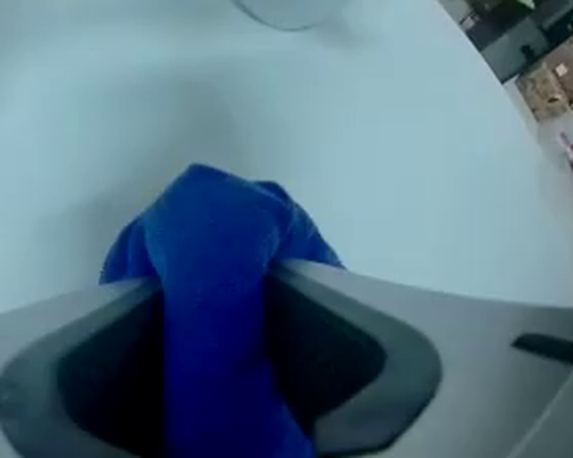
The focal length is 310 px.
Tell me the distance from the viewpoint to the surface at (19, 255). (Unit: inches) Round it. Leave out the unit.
4
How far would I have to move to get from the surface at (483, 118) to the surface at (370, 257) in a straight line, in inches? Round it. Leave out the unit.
9
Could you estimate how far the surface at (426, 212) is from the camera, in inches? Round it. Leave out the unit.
8
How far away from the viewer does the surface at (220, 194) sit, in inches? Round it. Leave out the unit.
4
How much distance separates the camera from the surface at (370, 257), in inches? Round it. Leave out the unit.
7
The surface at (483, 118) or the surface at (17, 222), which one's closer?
surface at (17, 222)
